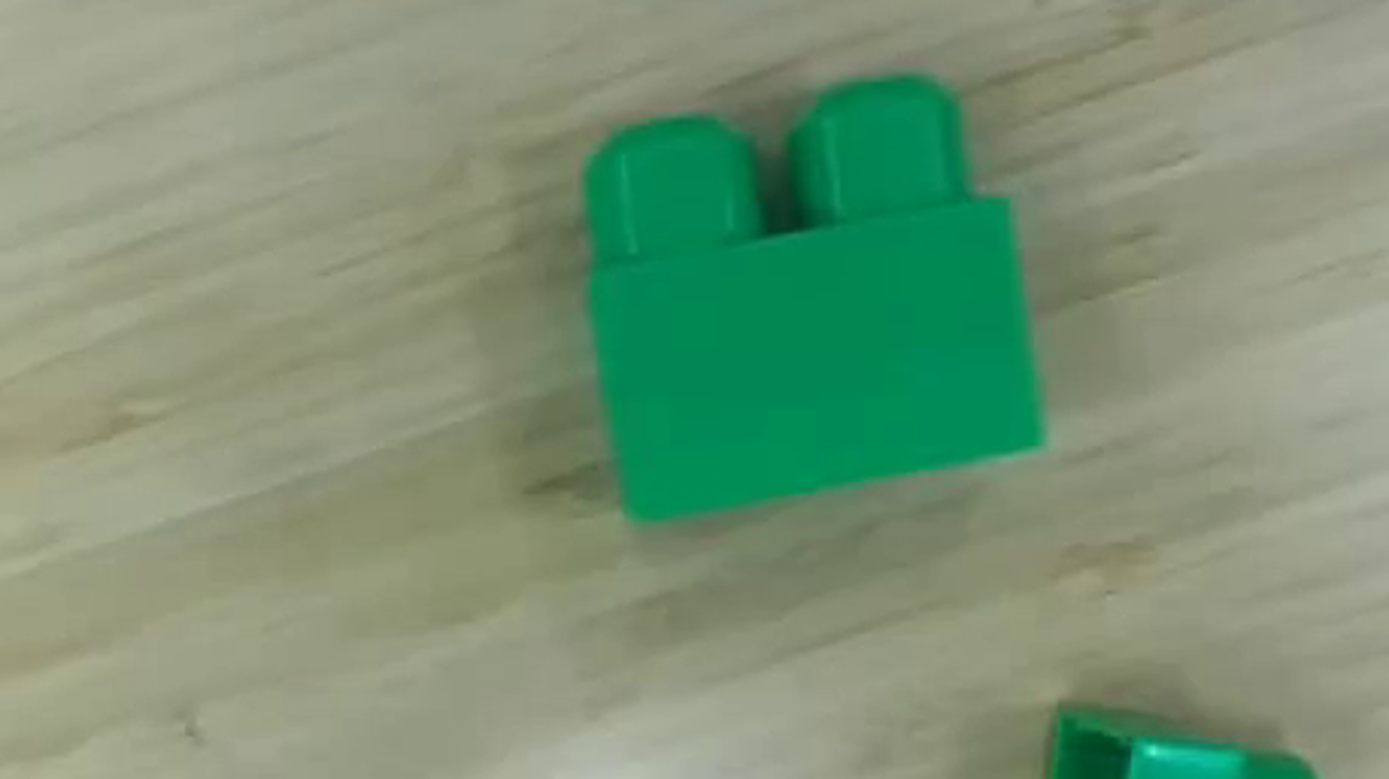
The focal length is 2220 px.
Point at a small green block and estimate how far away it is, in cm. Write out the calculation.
Location: (814, 353)
Endpoints: (595, 334), (1018, 251)
Size in the image = √((1018 − 595)² + (334 − 251)²) = 431 px
True size ≈ 6.3 cm
Distance from the camera = focal length × true size / size in the image = 2220 × 6.3 / 431 = 32.5 cm
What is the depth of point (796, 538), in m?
0.363
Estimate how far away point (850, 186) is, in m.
0.327
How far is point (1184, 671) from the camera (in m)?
0.367
